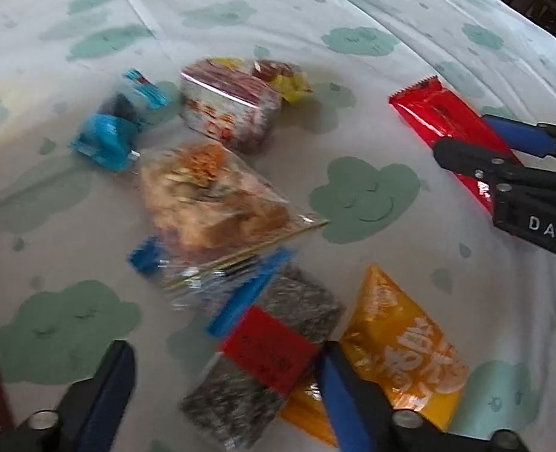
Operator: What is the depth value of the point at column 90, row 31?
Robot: about 23.7 centimeters
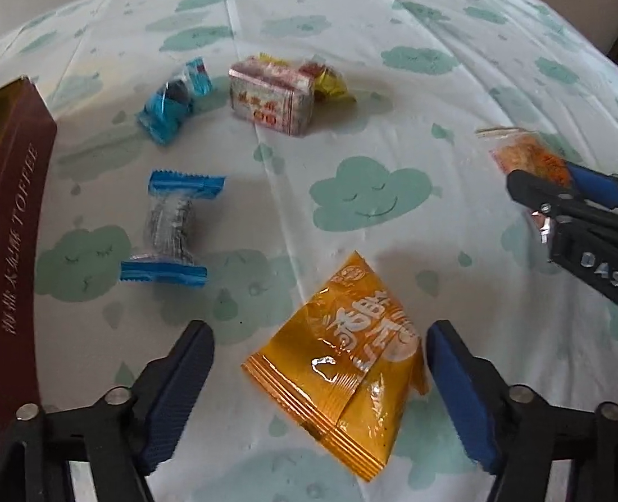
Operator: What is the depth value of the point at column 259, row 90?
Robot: about 17.7 centimeters
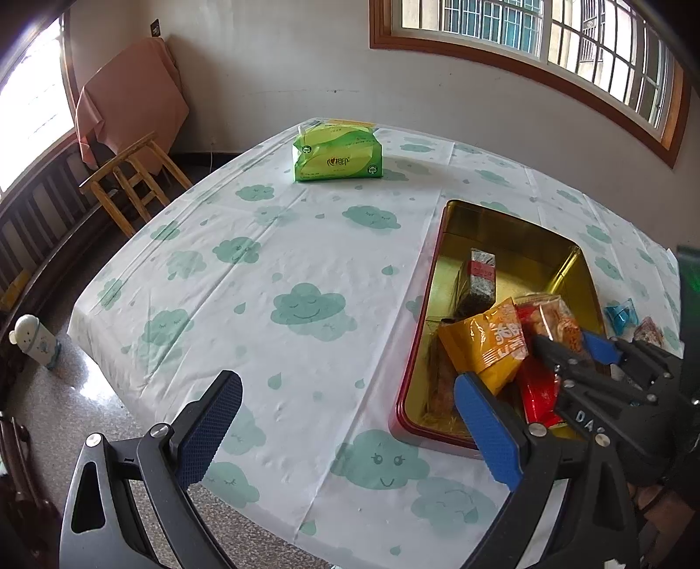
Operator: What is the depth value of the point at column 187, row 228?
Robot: about 32.7 centimeters
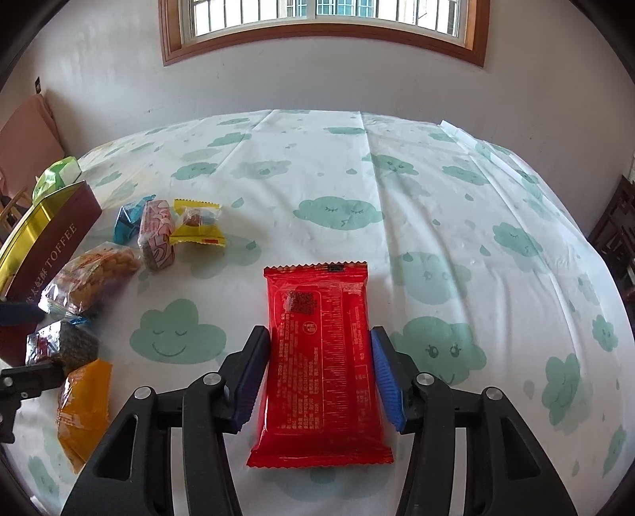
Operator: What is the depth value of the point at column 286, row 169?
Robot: about 24.4 centimeters
